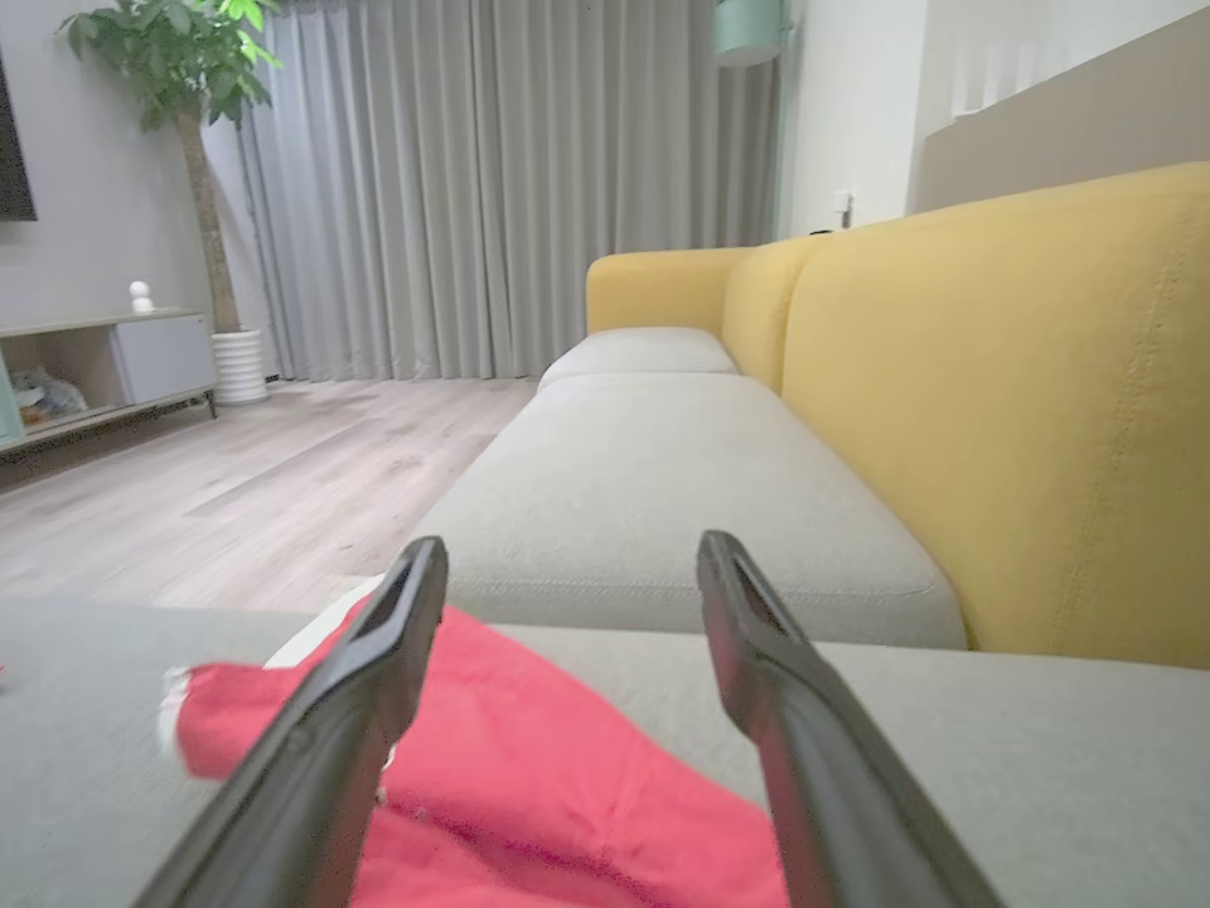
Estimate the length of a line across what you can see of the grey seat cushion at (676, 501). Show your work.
Real size ≈ 50.4 cm
Edges: (450, 489), (891, 514)
Apparent size = sqrt((891 - 450)^2 + (514 - 489)^2) = 442 px
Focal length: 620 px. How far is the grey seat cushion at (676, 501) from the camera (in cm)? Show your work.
Distance from the camera = focal length * real size / apparent size = 620 * 50.4 / 442 = 70.7 cm
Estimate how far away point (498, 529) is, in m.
0.639
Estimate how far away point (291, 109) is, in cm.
338.5
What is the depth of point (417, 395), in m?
3.281
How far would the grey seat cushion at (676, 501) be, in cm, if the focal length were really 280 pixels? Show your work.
Distance from the camera = focal length * real size / apparent size = 280 * 50.4 / 442 = 31.9 cm
